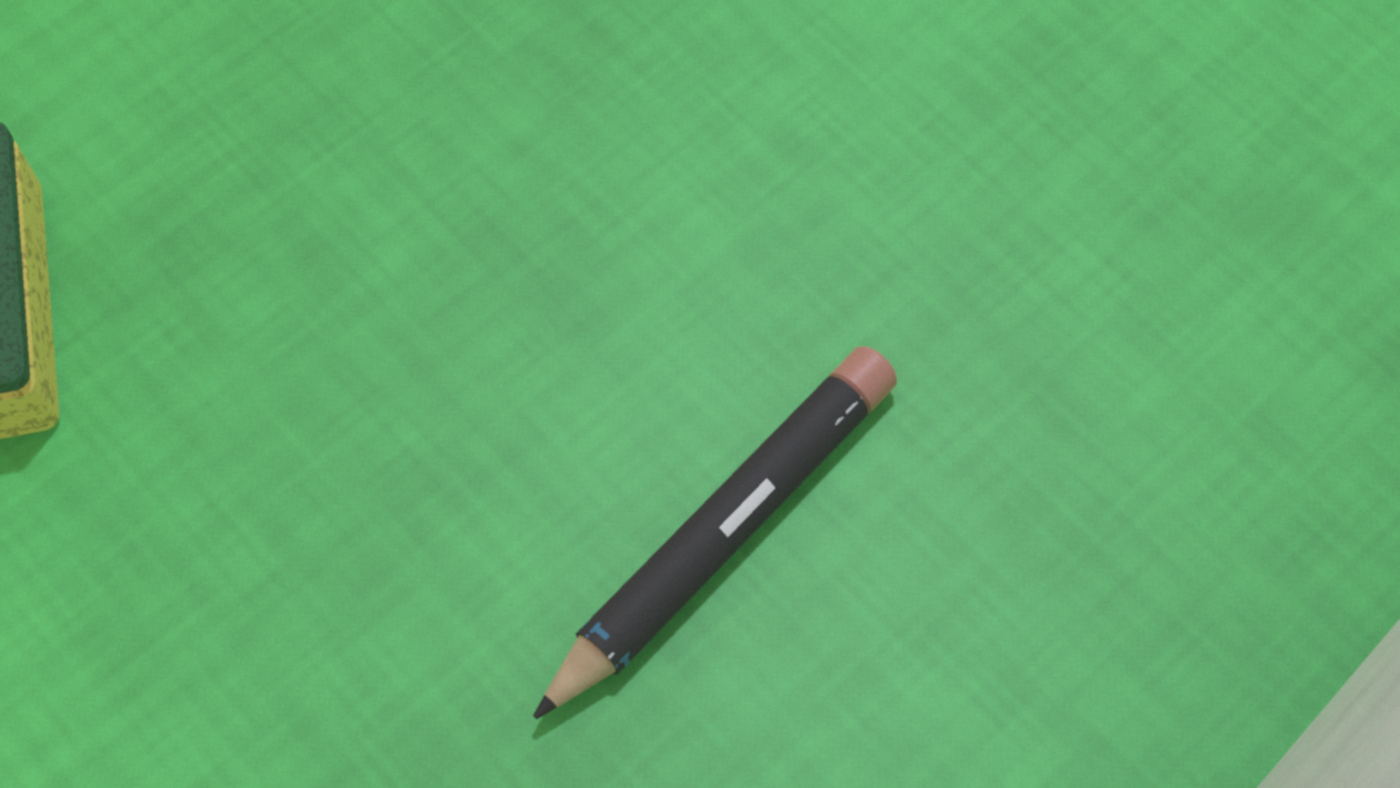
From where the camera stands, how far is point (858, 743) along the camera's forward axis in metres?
0.39

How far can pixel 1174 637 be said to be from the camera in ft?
1.31

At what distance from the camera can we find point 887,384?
1.363 ft

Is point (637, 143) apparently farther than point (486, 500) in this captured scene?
Yes

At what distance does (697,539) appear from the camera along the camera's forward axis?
15.61 inches

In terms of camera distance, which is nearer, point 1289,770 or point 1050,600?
point 1289,770

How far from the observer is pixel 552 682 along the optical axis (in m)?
0.39

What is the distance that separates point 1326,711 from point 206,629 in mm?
228

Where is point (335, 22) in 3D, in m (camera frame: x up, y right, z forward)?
(0.091, -0.090, 0.469)

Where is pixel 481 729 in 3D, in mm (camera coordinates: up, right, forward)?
(-69, -45, 392)

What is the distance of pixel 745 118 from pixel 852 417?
0.285ft

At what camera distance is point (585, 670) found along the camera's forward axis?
38.7 cm

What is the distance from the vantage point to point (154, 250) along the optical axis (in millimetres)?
441

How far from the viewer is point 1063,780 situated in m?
0.39

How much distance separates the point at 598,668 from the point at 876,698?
58 mm

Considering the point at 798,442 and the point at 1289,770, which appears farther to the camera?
the point at 798,442

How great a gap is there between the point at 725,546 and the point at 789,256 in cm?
7.8
